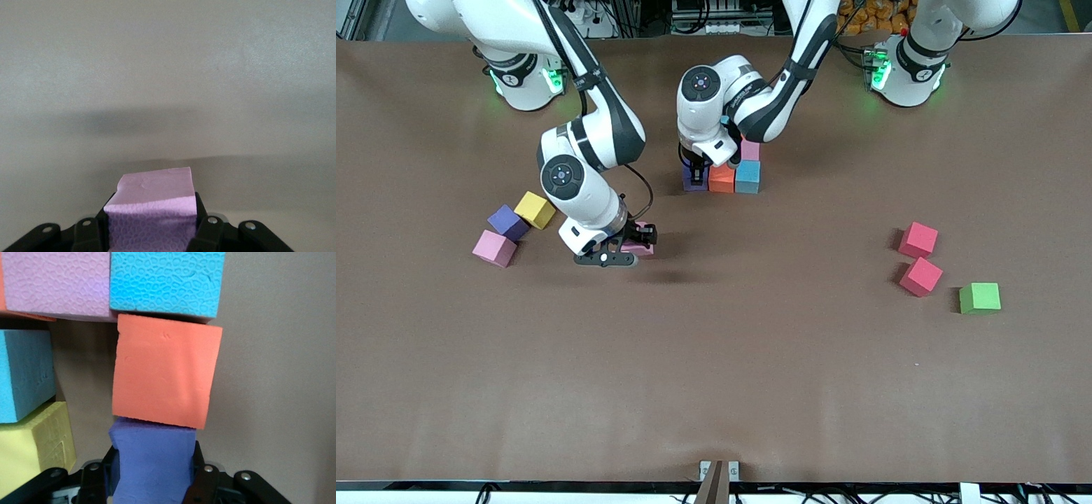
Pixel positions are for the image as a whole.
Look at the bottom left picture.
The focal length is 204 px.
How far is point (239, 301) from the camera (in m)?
0.158
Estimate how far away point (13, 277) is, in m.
0.108
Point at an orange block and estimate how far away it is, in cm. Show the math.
Location: (165, 375)
Edge pixels: (156, 421), (171, 320)
Span in the image = √((171 − 156)² + (421 − 320)²) = 102 px
Physical span ≈ 6.0 cm
Depth = focal length × physical span / span in the image = 204 × 6.0 / 102 = 12.0 cm
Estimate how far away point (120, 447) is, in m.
0.135
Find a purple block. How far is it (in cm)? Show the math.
Location: (152, 462)
Edge pixels: (120, 460), (191, 460)
Span in the image = 191 − 120 = 71 px
Physical span ≈ 4.9 cm
Depth = focal length × physical span / span in the image = 204 × 4.9 / 71 = 14.1 cm
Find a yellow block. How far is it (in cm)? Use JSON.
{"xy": [35, 449], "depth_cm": 13.6}
